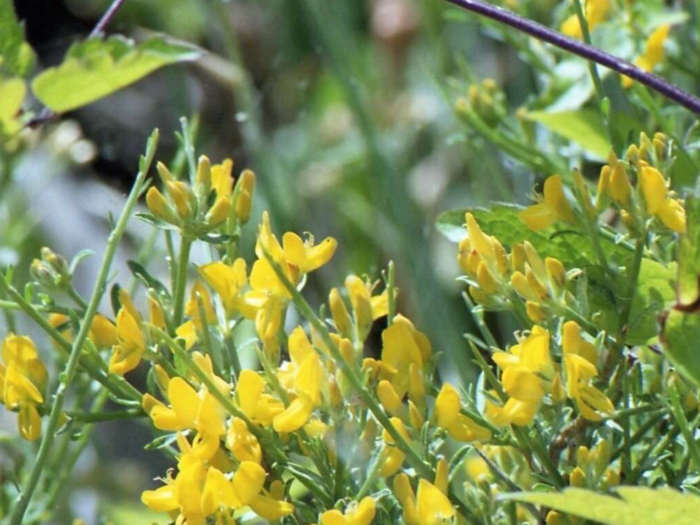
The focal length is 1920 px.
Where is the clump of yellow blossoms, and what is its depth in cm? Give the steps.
Position in the image: (18, 381)
Edge pixels: (7, 335), (34, 439)
Span in the image = sqrt((34 - 7)^2 + (439 - 335)^2) = 107 px
True span ≈ 2.0 cm
Distance = focal length * true span / span in the image = 1920 * 2.0 / 107 = 35.9 cm
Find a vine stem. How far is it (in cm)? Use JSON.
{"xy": [55, 403], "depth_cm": 33.5}
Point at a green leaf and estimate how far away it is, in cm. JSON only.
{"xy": [660, 521], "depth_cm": 28.3}
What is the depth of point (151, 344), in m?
0.344
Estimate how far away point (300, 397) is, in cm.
33.1
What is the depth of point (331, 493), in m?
0.340
